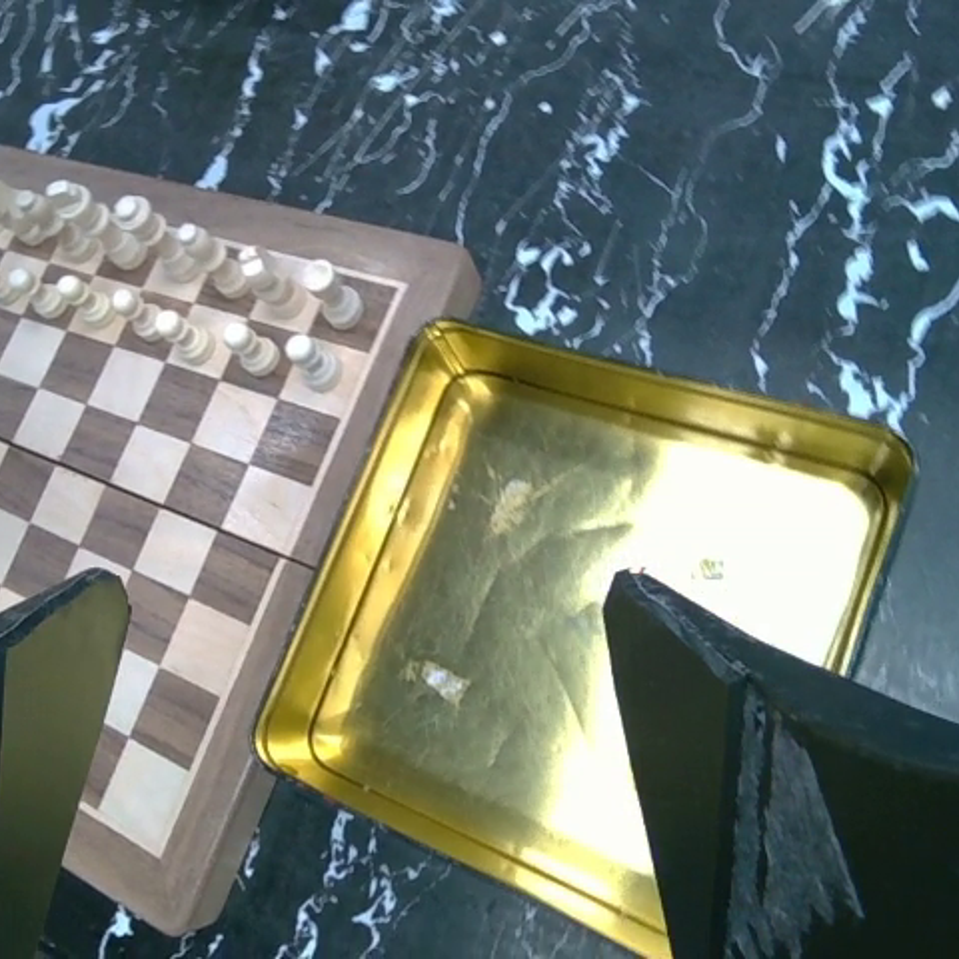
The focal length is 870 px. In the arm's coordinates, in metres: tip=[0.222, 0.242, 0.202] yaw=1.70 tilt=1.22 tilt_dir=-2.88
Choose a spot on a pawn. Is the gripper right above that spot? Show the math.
Pawn: at (252, 348)
Where the gripper would land: (555, 685)
Offset right in the image ≈ -0.105 m
Offset up in the image ≈ 0.133 m
Image right, in the arm's axes = (cos(yaw), sin(yaw)) = (cos(1.70), sin(1.70)) = (-0.129, 0.992)
Image up, in the arm's axes = (-sin(yaw), cos(yaw)) = (-0.992, -0.129)
Move = offset right × image right + offset up × image up = -0.105 × (-0.129, 0.992) + 0.133 × (-0.992, -0.129) = (-0.118, -0.121) m
Goal = tip + move = (0.222, 0.242) + (-0.118, -0.121) = (0.104, 0.121) m
Length of the move = √((-0.118)² + (-0.121)²) = 0.169 m
Lined up (within 0.02 m)? 0.169 ≥ 0.02, so no
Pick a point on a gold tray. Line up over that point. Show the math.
Gold tray: at (570, 468)
Where the gripper would land: (555, 685)
Offset right in the image ≈ 0.011 m
Offset up in the image ≈ 0.080 m
Image right, in the arm's axes = (cos(yaw), sin(yaw)) = (cos(1.70), sin(1.70)) = (-0.129, 0.992)
Image up, in the arm's axes = (-sin(yaw), cos(yaw)) = (-0.992, -0.129)
Move = offset right × image right + offset up × image up = 0.011 × (-0.129, 0.992) + 0.080 × (-0.992, -0.129) = (-0.081, 0.001) m
Goal = tip + move = (0.222, 0.242) + (-0.081, 0.001) = (0.141, 0.243) m
Length of the move = √((-0.081)² + 0.001²) = 0.081 m
Lined up to begin with (within 0.02 m)? 0.081 ≥ 0.02, so no
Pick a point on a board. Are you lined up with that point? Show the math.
Board: at (46, 454)
Where the gripper would land: (555, 685)
Offset right in the image ≈ -0.217 m
Offset up in the image ≈ 0.108 m
Image right, in the arm's axes = (cos(yaw), sin(yaw)) = (cos(1.70), sin(1.70)) = (-0.129, 0.992)
Image up, in the arm's axes = (-sin(yaw), cos(yaw)) = (-0.992, -0.129)
Move = offset right × image right + offset up × image up = -0.217 × (-0.129, 0.992) + 0.108 × (-0.992, -0.129) = (-0.079, -0.229) m
Goal = tip + move = (0.222, 0.242) + (-0.079, -0.229) = (0.143, 0.013) m
Length of the move = √((-0.079)² + (-0.229)²) = 0.242 m
Lined up (within 0.02 m)? 0.242 ≥ 0.02, so no
